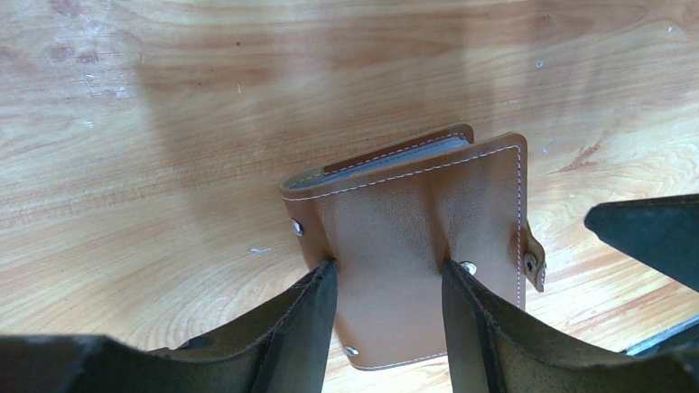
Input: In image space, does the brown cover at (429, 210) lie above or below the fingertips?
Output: Above.
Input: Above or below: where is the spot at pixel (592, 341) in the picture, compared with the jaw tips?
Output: Below.
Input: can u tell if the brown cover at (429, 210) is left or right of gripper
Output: Right.
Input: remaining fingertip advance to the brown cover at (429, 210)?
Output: 0.8 centimeters.
